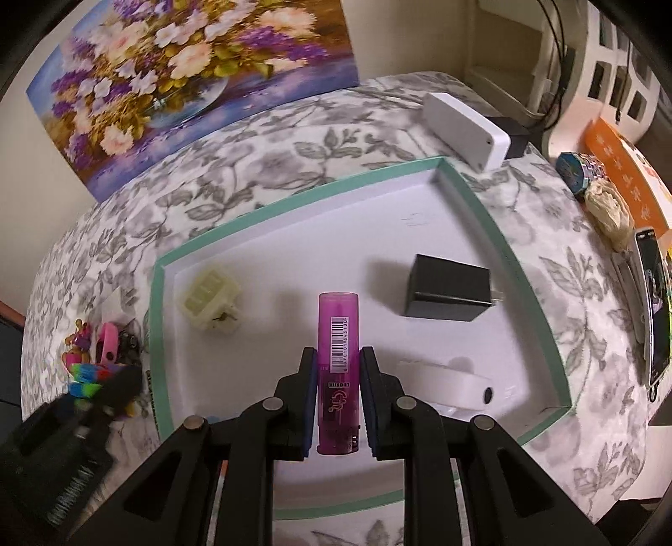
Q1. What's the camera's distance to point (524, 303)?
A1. 5.9 in.

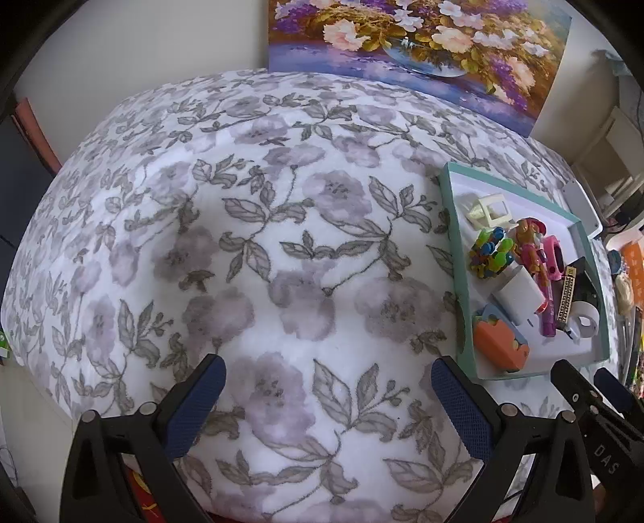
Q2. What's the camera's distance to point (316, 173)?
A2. 9.9 in.

